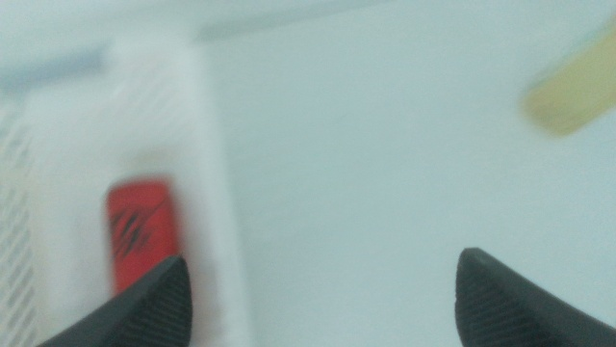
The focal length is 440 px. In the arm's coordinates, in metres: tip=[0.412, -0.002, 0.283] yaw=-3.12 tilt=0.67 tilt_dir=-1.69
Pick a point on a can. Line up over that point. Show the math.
Can: at (141, 236)
Going straight down, the gripper lands at: (284, 301)
Gap right in the picture ≈ -0.105 m
Gap up in the picture ≈ 0.047 m
Picture right, in the arm's axes = (cos(yaw), sin(yaw)) = (cos(-3.12), sin(-3.12)) = (-1.000, -0.022)
Picture up, in the arm's axes = (-sin(yaw), cos(yaw)) = (0.022, -1.000)
Move = gap right * picture right + gap up * picture up = -0.105 * (-1.000, -0.022) + 0.047 * (0.022, -1.000) = (0.106, -0.045) m
New position = tip + move = (0.412, -0.002) + (0.106, -0.045) = (0.518, -0.047) m
Length of the move = sqrt(0.106^2 + (-0.045)^2) = 0.115 m
Lined up before moving (within 0.02 m)? 0.115 >= 0.02, so no
